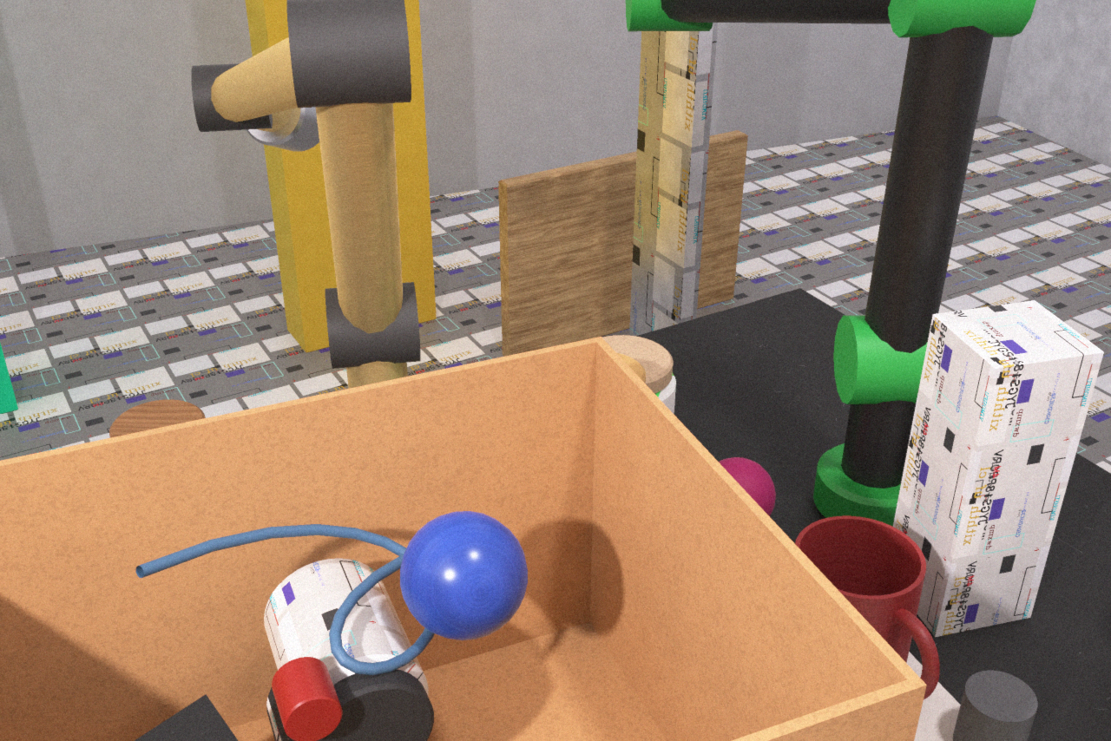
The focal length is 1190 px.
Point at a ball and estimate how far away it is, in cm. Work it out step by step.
Location: (463, 575)
Edge pixels: (463, 511), (463, 639)
Size in the image = 639 - 511 = 128 px
True size ~ 6.2 cm
Depth = focal length * true size / size in the image = 1190 * 6.2 / 128 = 57.6 cm
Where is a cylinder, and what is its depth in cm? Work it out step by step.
Location: (306, 699)
Edge pixels: (278, 708), (334, 690)
Size in the image = sqrt((334 - 278)**2 + (708 - 690)**2) = 59 px
True size ~ 2.6 cm
Depth = focal length * true size / size in the image = 1190 * 2.6 / 59 = 52.4 cm
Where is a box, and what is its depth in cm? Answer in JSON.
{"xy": [992, 458], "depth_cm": 72.4}
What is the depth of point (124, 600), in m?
0.648
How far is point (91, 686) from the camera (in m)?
0.666
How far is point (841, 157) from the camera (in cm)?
382.6
